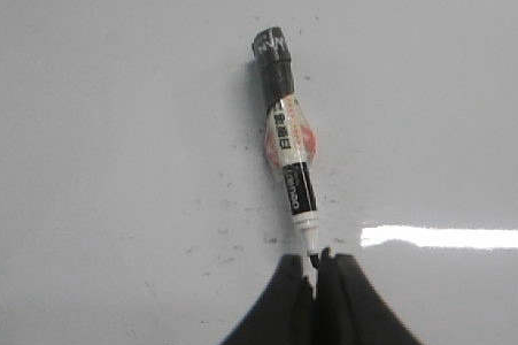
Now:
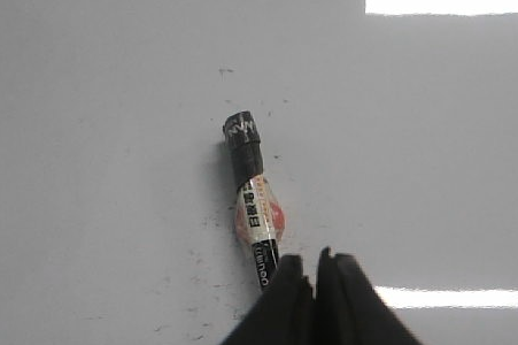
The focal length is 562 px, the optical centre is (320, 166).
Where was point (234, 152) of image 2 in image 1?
[264, 70]
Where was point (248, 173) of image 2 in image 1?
[279, 92]
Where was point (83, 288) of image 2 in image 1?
[113, 208]
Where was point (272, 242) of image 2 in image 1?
[303, 165]
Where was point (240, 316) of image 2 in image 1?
[271, 240]
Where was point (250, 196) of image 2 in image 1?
[281, 117]
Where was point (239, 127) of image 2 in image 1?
[269, 43]
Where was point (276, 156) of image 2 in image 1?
[307, 77]
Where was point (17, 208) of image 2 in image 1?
[45, 128]
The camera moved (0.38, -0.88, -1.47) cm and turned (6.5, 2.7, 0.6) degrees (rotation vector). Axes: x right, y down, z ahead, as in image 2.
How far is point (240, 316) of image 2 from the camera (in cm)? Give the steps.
In image 1: (271, 240)
Lens distortion: small
With the camera's turn undone = (271, 240) rotated by (-6.5, -2.7, -0.6) degrees = (244, 307)
Shift in y = 307 − 316 = -9 px, too small to triangulate
Depth by eye ≈ 33.4 cm
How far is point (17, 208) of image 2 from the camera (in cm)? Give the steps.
In image 1: (45, 128)
Lens distortion: small
With the camera's turn undone = (45, 128) rotated by (-6.5, -2.7, -0.6) degrees = (12, 195)
Shift in y = 195 − 208 = -13 px
Pixels from centre = 195 − 166 = 29 px
Depth = (focal length × move down − pixels from centre × move ahead) / shift = (562 × (-0.88) − 29 × (-1.47)) / (-13) = (-494.56 − (-42.63)) / (-13) = -451.93 / (-13) = 34.8 cm
